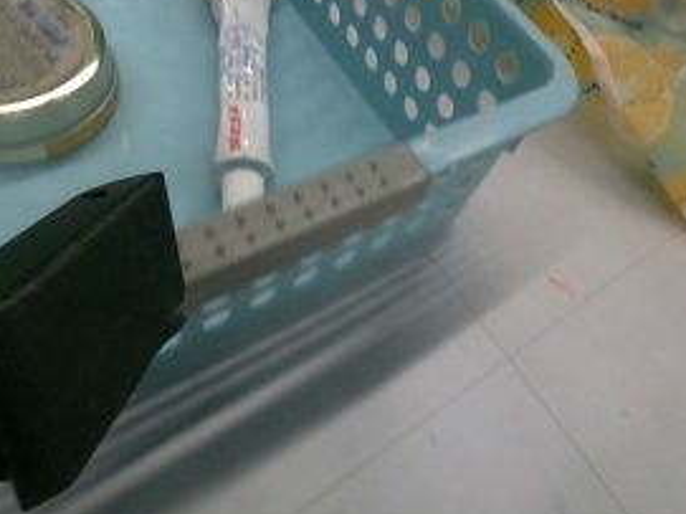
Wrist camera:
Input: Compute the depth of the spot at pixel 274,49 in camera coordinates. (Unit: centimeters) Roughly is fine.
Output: 25 centimeters
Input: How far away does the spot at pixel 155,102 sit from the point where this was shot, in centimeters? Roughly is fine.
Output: 23 centimeters
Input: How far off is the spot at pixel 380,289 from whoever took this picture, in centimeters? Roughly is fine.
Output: 20 centimeters
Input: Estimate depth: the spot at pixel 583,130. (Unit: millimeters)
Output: 261 millimeters
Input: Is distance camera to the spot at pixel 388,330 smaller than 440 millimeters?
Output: yes
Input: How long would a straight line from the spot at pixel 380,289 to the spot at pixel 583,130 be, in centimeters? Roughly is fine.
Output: 14 centimeters
